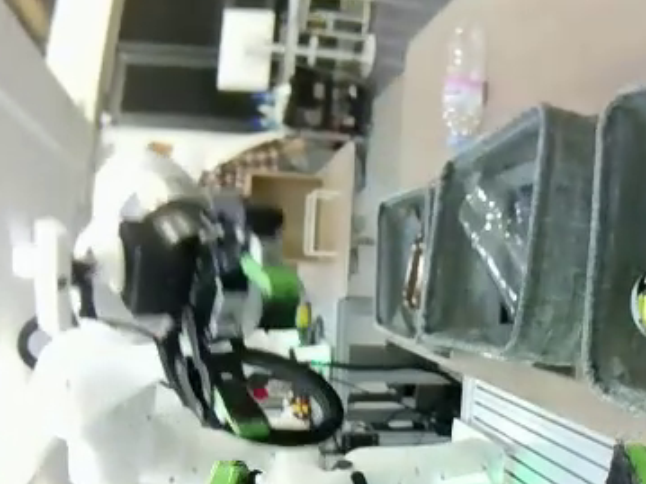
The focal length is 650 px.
Is it the spot at (x=517, y=452) or the spot at (x=29, y=80) that's farther from the camera?
Answer:
spot at (x=29, y=80)
So how far is the spot at (x=207, y=272) from the spot at (x=272, y=188), in meters? Just the number.
Answer:
2.41
depth check: the spot at (x=207, y=272) beyond the spot at (x=272, y=188)?
Answer:
No
Report the depth value at the spot at (x=366, y=483). Measure in meters. Just the number.
Answer:
1.04
